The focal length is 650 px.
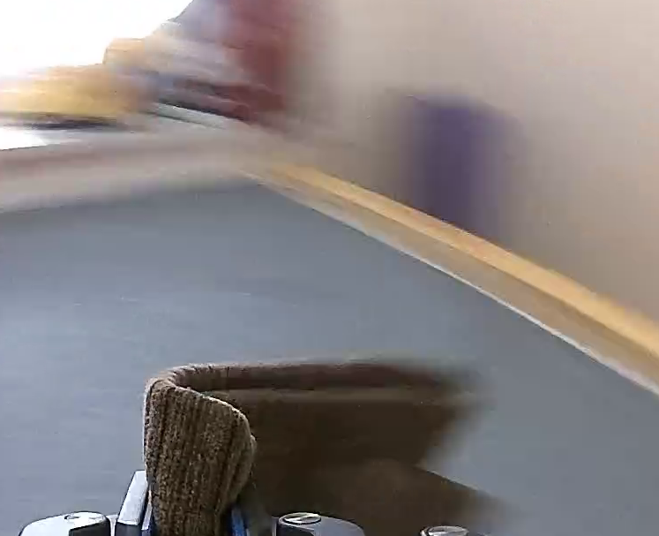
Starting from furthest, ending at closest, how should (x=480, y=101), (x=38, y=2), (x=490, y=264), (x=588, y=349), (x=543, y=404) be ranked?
(x=38, y=2) > (x=480, y=101) > (x=490, y=264) > (x=588, y=349) > (x=543, y=404)

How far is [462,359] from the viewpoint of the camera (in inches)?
28.51

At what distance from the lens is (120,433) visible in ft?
1.833

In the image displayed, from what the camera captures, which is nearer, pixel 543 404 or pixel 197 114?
pixel 543 404

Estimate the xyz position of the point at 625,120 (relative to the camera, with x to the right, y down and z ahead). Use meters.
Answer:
(0.596, -0.298, 1.193)

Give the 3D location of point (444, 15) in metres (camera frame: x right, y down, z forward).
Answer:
(0.308, -0.629, 1.552)

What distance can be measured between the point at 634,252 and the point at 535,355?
620 millimetres

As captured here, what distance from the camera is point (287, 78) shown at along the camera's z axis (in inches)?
65.09

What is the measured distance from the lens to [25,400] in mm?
606

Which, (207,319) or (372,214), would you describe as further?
(372,214)

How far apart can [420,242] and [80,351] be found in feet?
2.021

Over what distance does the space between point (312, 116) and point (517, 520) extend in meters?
1.420

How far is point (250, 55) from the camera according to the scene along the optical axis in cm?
170.2

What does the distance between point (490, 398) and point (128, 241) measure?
29.12 inches

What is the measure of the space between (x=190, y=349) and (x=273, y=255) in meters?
0.354

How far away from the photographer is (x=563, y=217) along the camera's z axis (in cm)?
136.9

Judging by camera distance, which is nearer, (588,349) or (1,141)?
(588,349)

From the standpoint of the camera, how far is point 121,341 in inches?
29.33

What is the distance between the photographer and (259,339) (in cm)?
76.3

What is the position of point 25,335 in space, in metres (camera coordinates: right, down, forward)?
(-0.380, 0.081, 0.760)

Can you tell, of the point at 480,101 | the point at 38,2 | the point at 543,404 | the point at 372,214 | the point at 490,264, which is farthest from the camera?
the point at 38,2

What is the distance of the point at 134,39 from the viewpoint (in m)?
1.660

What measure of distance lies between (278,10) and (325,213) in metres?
0.637
